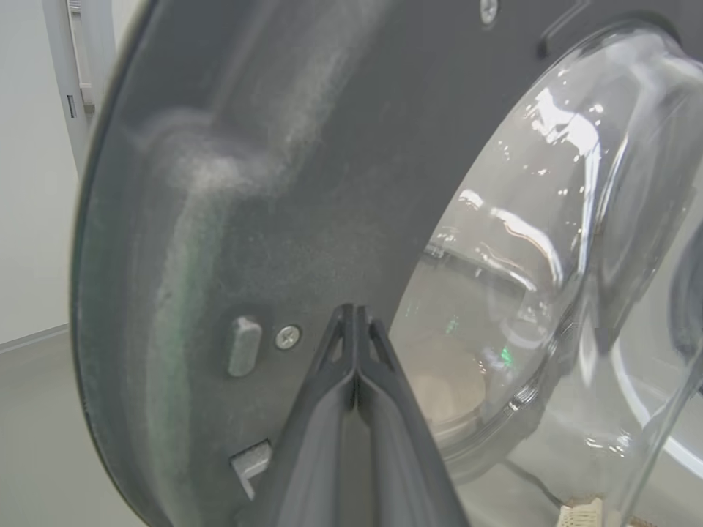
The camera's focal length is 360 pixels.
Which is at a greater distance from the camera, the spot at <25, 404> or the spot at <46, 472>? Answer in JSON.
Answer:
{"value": "spot at <25, 404>"}
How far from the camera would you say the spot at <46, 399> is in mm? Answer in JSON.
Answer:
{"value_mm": 573}
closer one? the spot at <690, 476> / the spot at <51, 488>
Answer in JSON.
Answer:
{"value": "spot at <690, 476>"}
